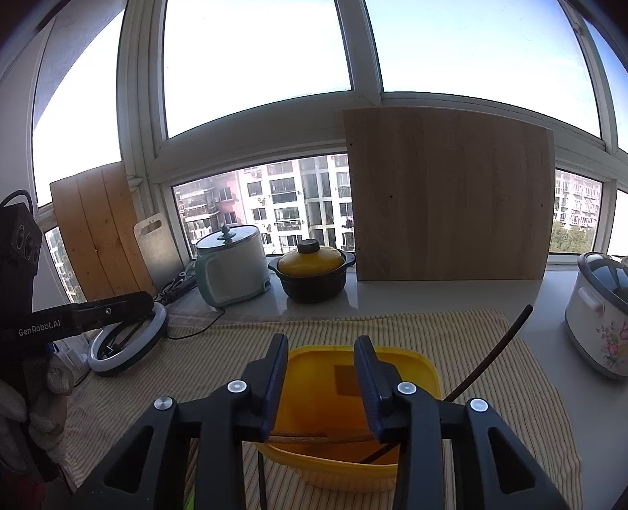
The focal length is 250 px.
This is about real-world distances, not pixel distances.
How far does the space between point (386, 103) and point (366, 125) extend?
0.10 meters

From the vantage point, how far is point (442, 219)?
516mm

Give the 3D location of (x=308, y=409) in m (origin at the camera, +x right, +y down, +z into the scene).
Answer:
(-0.006, 0.171, 0.237)

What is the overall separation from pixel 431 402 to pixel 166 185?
0.90 m

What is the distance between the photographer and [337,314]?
19.72 inches

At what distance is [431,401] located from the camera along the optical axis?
0.06 meters

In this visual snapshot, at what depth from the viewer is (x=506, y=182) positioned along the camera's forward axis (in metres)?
0.44

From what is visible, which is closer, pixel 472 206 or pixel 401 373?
pixel 401 373

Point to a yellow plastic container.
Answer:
[396, 354]

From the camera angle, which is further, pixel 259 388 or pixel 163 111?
pixel 163 111

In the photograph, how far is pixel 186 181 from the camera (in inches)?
27.91

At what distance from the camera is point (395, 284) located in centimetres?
57.6

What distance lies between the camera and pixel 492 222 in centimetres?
48.2

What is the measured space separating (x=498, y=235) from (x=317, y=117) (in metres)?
0.52

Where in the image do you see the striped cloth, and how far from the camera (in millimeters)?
[457, 330], 382 millimeters

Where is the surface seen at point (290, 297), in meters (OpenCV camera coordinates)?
(-0.055, 0.100, 0.573)

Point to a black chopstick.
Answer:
(501, 346)

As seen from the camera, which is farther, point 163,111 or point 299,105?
point 163,111

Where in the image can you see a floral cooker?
(606, 318)

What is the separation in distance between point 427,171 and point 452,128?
0.12 m

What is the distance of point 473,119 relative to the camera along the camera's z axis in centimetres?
41.5
